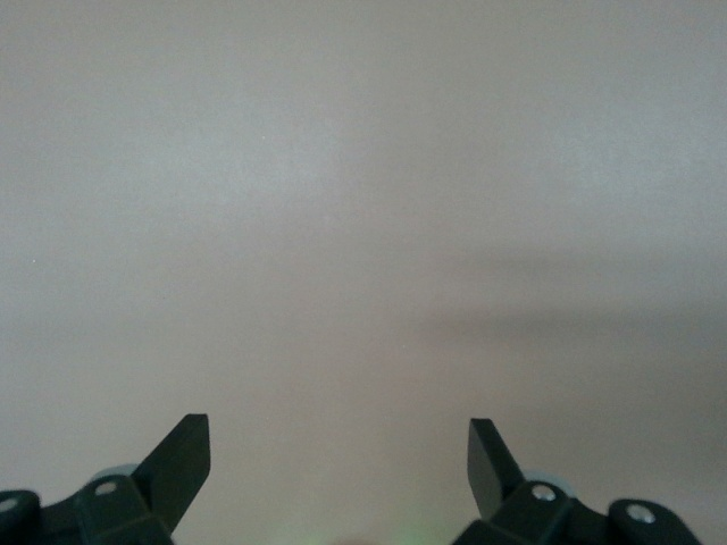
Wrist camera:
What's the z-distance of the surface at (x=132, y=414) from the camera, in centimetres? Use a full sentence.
The estimated depth of the surface at (x=132, y=414) from the camera is 66.0 cm.
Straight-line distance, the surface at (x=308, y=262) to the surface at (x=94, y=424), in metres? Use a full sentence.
The distance separating the surface at (x=308, y=262) and the surface at (x=94, y=424) is roughly 0.417 m.
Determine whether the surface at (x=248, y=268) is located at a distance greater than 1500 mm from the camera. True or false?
False.
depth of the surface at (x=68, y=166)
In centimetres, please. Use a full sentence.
From the viewpoint of this photo, the surface at (x=68, y=166) is 60.6 cm away.
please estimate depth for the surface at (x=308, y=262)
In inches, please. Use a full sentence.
The surface at (x=308, y=262) is at a depth of 24.1 in.
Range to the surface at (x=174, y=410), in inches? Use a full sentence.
The camera sees the surface at (x=174, y=410) at a depth of 25.8 in.
